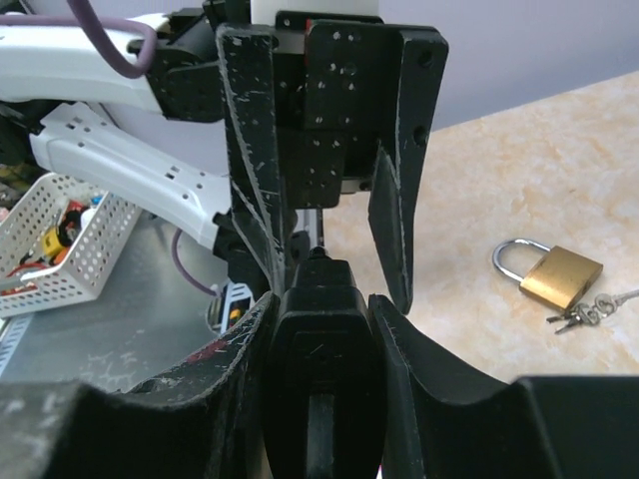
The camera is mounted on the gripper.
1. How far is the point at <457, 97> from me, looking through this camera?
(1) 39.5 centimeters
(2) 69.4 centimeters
2
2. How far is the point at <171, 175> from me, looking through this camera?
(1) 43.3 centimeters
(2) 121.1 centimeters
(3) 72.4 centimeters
1
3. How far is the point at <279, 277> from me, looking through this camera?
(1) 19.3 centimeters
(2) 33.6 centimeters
1
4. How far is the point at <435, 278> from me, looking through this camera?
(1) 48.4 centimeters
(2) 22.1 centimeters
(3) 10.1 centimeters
1
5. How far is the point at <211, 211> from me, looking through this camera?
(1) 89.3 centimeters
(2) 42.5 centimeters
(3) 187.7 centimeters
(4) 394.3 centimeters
2
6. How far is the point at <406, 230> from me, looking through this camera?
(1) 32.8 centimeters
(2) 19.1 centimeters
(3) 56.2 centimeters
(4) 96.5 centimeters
2
